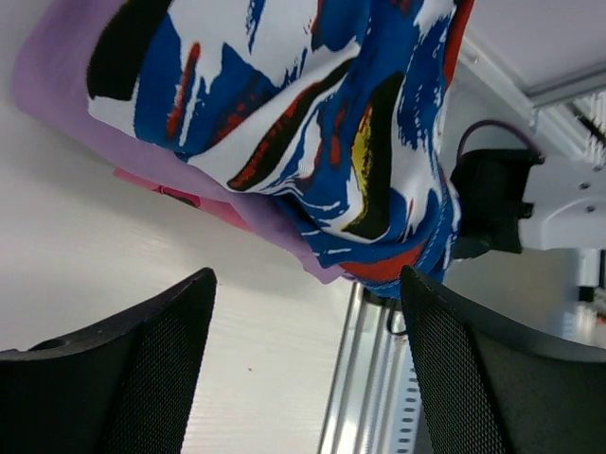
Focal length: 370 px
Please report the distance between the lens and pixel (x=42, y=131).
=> Its depth is about 24.9 centimeters.
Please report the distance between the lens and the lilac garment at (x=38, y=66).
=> Its depth is about 21.1 centimeters.
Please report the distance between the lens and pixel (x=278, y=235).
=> Its depth is about 23.0 centimeters.
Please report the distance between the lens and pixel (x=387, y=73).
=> Its depth is about 25.1 centimeters.
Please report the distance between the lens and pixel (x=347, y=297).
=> Its depth is about 38.4 centimeters.
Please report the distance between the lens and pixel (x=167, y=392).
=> Its depth is about 9.9 centimeters.
